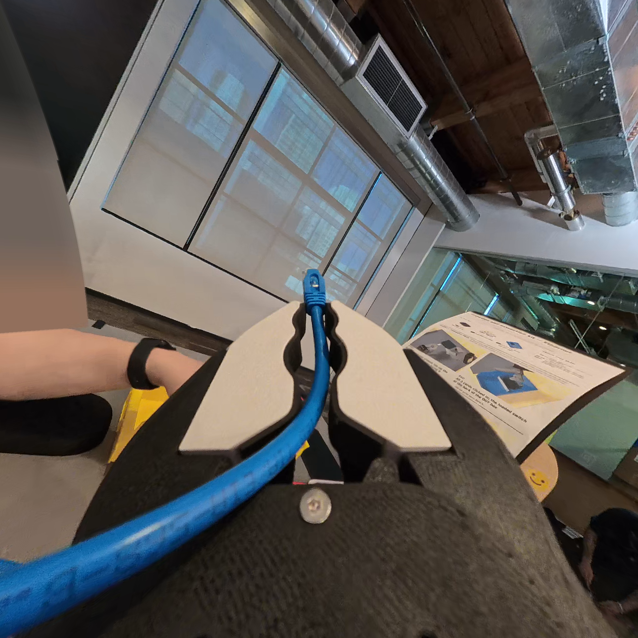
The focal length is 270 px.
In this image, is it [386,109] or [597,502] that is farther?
[597,502]

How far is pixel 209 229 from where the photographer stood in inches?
108.25

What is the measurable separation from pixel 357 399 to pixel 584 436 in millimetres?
6632

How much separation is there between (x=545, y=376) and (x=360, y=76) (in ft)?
8.233

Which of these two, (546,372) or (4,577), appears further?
(546,372)

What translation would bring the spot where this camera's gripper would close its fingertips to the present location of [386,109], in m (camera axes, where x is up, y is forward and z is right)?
(1.714, 2.057, 0.555)

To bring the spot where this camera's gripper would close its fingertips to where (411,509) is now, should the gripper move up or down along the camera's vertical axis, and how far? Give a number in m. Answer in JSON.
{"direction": "down", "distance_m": 0.042}

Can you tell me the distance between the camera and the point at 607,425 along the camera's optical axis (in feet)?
14.489

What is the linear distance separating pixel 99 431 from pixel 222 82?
3.110 meters

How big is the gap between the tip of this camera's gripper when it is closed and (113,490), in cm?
10.7

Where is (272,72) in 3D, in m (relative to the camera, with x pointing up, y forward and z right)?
(2.348, 2.547, -0.444)

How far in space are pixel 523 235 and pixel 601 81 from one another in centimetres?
157.5

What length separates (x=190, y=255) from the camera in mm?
2709

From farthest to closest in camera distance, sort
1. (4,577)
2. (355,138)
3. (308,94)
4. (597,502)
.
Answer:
(597,502) > (355,138) > (308,94) > (4,577)

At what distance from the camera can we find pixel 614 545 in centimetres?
221.5

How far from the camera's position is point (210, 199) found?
2.671 meters

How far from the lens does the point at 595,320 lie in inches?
183.22

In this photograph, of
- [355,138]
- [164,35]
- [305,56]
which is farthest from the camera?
[355,138]

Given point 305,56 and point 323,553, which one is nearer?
point 323,553

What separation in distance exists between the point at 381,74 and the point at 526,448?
271.5cm

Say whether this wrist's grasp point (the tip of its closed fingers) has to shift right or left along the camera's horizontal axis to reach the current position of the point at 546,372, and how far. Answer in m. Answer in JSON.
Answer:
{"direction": "right", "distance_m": 0.371}

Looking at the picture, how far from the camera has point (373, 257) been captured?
3.788 m

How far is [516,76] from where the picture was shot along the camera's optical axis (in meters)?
2.076

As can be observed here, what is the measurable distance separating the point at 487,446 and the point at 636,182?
2864mm

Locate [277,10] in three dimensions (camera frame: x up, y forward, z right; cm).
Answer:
(223.1, 193.6, -30.2)

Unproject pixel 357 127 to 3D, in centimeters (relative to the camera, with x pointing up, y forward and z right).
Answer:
(212.7, 297.3, 42.6)

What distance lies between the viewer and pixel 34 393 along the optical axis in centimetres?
32.1
